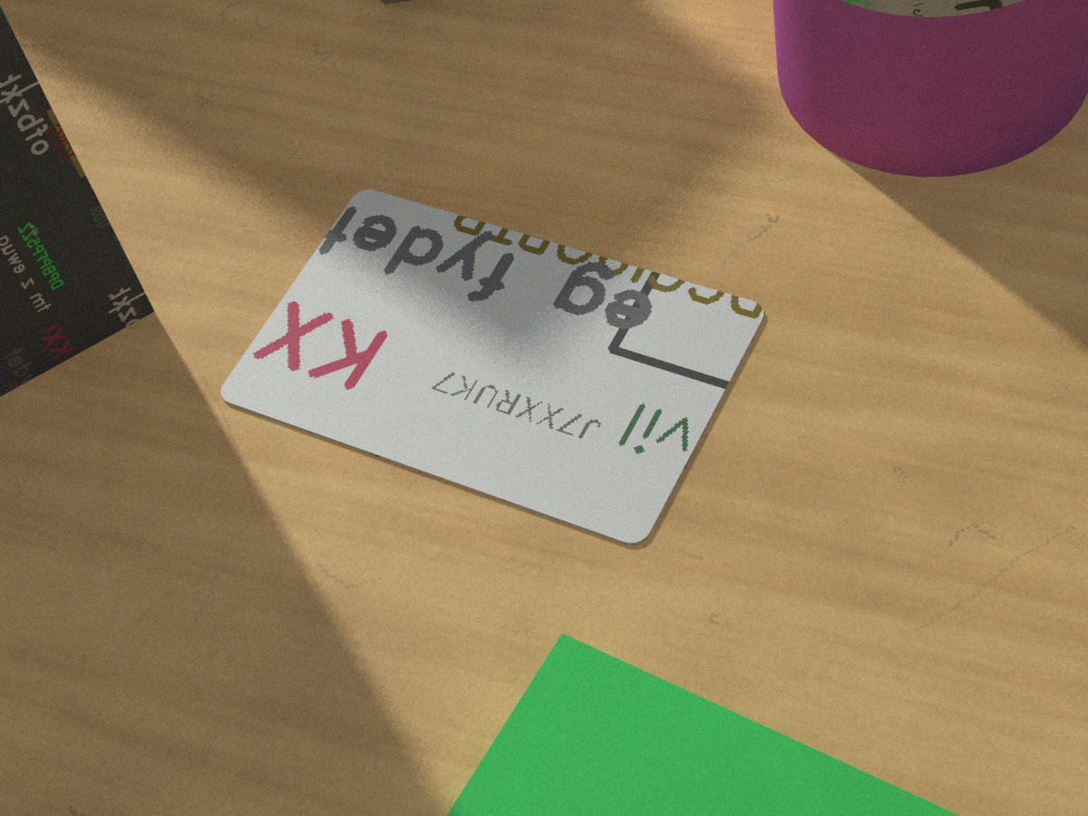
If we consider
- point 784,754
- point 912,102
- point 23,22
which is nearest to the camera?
point 784,754

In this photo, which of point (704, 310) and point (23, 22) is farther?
point (23, 22)

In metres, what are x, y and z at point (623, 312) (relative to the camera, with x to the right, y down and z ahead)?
(0.014, -0.017, 0.341)

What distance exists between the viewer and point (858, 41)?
1.077 ft

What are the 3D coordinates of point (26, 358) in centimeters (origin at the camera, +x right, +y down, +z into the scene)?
(-9.5, -0.9, 34.8)

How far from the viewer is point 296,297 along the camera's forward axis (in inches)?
13.94

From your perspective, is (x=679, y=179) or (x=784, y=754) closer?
(x=784, y=754)

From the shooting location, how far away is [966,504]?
1.011 ft

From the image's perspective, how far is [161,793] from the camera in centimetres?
29.9

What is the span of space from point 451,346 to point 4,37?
9.4 centimetres

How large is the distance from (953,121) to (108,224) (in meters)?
0.152

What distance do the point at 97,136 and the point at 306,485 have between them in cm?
10.4

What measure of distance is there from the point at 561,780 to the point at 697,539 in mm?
49

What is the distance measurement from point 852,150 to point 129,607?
15.5 centimetres

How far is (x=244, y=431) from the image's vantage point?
339 mm

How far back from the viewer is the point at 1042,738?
0.283 metres

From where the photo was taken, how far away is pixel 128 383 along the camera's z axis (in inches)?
13.75

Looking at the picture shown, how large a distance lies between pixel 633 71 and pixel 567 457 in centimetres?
9.3

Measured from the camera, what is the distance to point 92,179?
0.381 meters

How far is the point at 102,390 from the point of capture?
34.9 cm

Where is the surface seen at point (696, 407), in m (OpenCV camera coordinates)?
(0.026, 0.000, 0.326)

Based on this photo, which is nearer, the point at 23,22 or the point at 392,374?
the point at 392,374

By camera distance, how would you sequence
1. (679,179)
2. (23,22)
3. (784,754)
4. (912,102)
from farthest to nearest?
(23,22) > (679,179) > (912,102) > (784,754)
